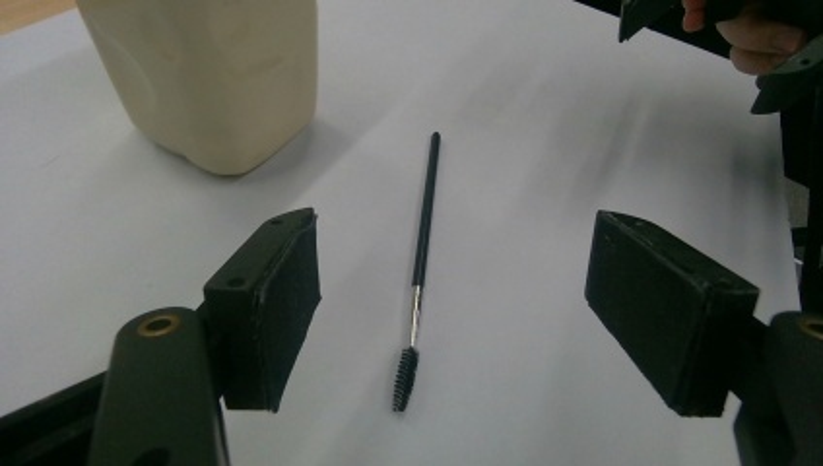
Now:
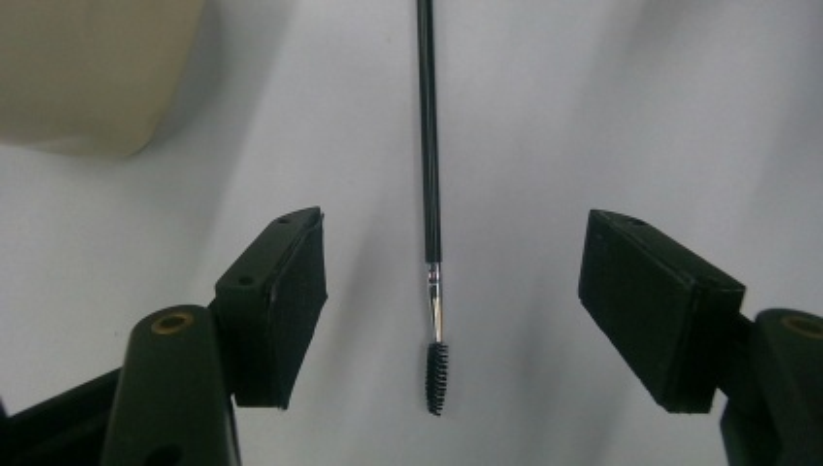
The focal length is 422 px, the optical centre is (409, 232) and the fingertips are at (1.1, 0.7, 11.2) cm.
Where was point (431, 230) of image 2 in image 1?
[420, 254]
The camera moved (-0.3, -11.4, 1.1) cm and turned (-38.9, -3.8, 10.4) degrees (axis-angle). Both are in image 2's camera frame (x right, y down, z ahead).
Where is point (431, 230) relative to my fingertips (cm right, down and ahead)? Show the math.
Match in image 1: (420, 254)
Lens distortion: small
With the camera's turn undone = (420, 254) rotated by (38.9, 3.8, -10.4) degrees = (429, -79)
Shift in y = -79 - 230 = -309 px
Pixels from centre = -79 - 232 = -311 px
Depth = (focal length · move down - pixels from centre · move ahead) / shift = (422 · (-11.4) - (-311) · 1.1) / (-309) = (-4810.8 - (-342.1)) / (-309) = -4468.7 / (-309) = 14.5 cm
Right of the camera = (x - centre x) · depth / focal length = (431 - 409) · 14.5 / 422 = 0.8 cm
Down from the camera = (y - centre y) · depth / focal length = (230 - 232) · 14.5 / 422 = -0.1 cm
From the fingertips = (right, down, depth) - fingertips = (0.8, -0.1, 14.5) - (1.1, 0.7, 11.2) = (-0.3, -0.8, 3.3) cm
Would the fingertips close on that exact spot? no
